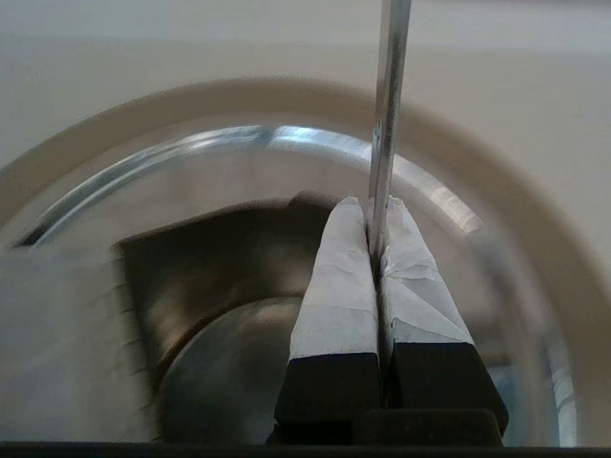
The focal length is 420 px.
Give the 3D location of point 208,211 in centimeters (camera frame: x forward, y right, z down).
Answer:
(19.9, -4.6, -0.8)

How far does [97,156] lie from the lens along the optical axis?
211 mm

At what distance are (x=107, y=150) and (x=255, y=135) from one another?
74 millimetres

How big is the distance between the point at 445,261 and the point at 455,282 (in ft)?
0.04

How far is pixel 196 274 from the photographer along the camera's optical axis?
0.611 ft

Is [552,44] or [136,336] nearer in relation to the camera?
[136,336]

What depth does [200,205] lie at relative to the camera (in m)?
0.20

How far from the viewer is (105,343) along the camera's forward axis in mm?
161

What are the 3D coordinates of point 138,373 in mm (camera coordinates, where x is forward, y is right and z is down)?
(160, -63, 55)

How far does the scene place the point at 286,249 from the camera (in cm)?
19.4

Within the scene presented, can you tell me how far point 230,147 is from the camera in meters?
0.22

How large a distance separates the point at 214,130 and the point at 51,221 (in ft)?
0.29

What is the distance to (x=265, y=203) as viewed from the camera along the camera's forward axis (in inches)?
7.98

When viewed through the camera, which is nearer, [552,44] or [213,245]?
[213,245]

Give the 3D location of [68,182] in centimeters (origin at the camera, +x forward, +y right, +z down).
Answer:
(20.1, -11.1, -2.2)

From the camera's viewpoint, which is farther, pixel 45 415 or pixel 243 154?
pixel 243 154

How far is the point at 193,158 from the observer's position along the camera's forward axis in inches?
8.46

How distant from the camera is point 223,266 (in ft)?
0.62

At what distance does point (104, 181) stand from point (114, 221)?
0.02 meters

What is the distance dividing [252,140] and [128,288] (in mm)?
96

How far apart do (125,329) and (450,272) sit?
0.476 feet
